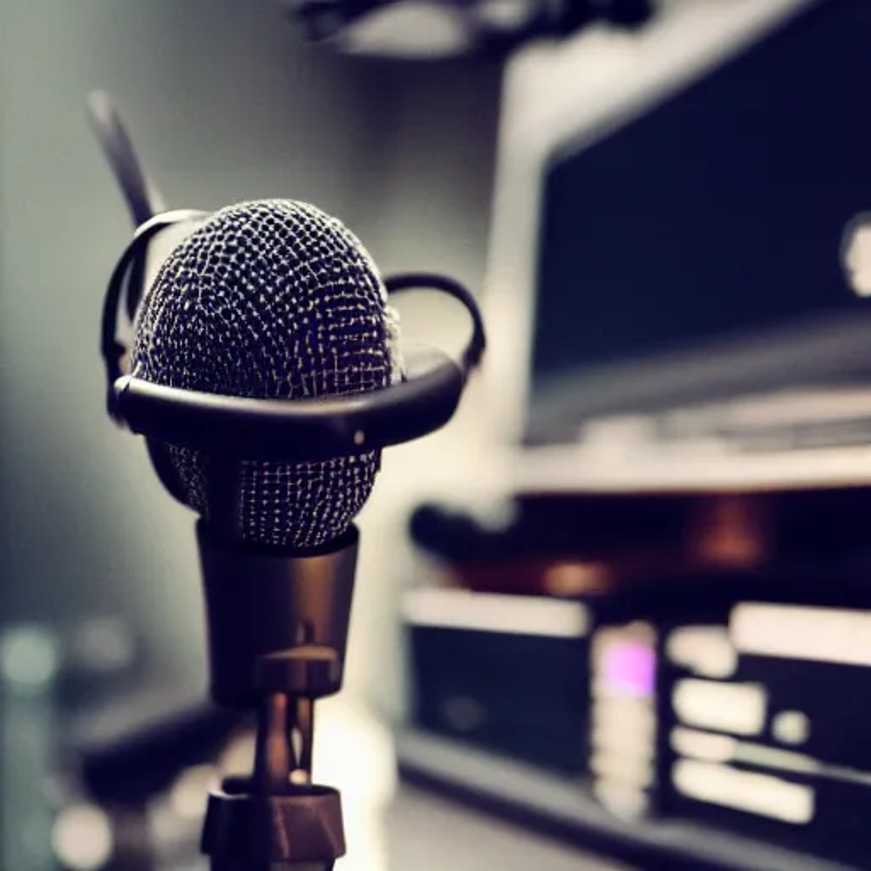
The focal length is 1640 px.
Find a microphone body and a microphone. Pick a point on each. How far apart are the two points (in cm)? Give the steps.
Microphone body: pixel (276, 618), depth ~ 32.7 cm
Microphone: pixel (271, 347), depth ~ 30.8 cm
Gap across the image ~ 5.3 cm
Depth gap = 32.7 - 30.8 = 1.9 cm
Straight-line distance = sqrt(gap across the image**2 + depth gap**2) = sqrt(5.3**2 + 1.9**2) = 5.6 cm
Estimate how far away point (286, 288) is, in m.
0.31
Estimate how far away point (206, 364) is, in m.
0.31
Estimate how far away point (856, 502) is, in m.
0.46
